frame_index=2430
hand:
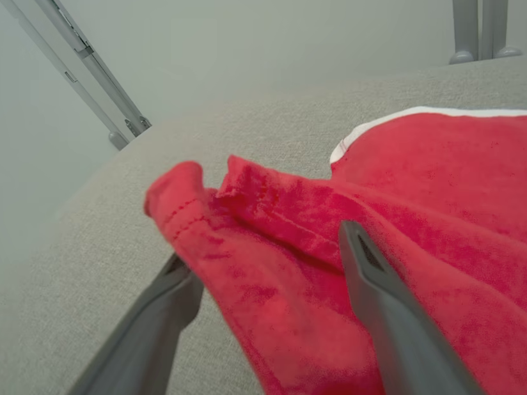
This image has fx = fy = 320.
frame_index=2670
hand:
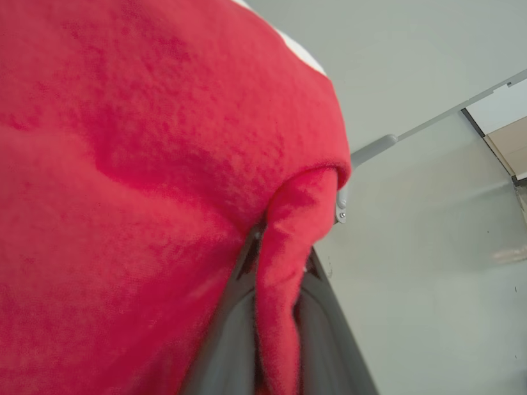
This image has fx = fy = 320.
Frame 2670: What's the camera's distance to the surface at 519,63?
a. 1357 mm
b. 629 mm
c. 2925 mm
b.

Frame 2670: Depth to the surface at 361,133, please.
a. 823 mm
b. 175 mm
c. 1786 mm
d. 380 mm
a.

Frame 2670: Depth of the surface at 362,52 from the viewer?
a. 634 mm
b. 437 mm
a.

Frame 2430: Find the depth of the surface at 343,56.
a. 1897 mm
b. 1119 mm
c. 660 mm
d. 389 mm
c.

